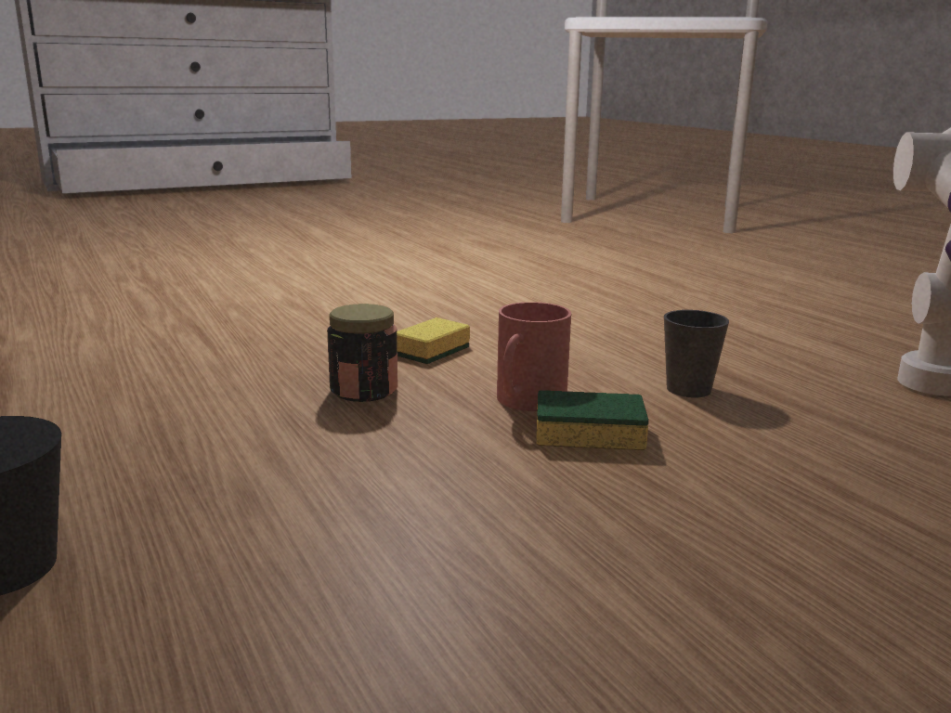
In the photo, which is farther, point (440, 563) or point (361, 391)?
point (361, 391)

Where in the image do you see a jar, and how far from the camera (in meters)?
(362, 352), 0.923 meters

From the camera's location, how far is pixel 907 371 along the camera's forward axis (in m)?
1.00

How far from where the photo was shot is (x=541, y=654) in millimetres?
547

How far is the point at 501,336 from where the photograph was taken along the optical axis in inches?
36.41

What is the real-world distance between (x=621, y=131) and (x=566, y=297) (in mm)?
3766

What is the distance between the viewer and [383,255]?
65.48 inches

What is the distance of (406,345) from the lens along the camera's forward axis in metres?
1.08

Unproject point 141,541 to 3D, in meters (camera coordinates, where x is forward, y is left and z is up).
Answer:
(0.667, 0.263, -0.146)

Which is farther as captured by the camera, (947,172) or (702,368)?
(702,368)

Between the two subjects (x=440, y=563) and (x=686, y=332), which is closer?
(x=440, y=563)

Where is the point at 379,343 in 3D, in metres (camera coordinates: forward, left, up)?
(0.926, 0.105, 0.015)

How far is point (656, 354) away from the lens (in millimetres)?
1119

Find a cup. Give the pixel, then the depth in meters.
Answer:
(693, 350), 0.948 meters

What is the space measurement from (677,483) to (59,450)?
0.51 meters

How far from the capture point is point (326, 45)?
2.65 metres

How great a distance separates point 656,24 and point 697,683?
64.16 inches

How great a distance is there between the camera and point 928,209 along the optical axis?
2.31 meters

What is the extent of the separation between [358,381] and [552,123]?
485.6 cm
